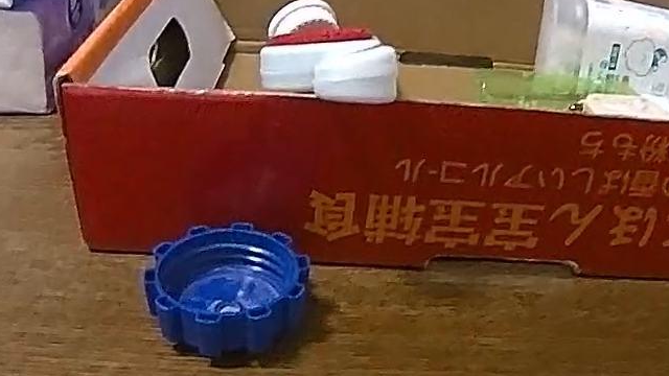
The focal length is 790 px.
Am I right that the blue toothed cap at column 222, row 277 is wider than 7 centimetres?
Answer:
no
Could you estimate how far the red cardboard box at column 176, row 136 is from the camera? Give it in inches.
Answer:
Its depth is about 10.5 inches.
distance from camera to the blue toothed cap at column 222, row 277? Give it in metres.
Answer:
About 0.280 metres from the camera.
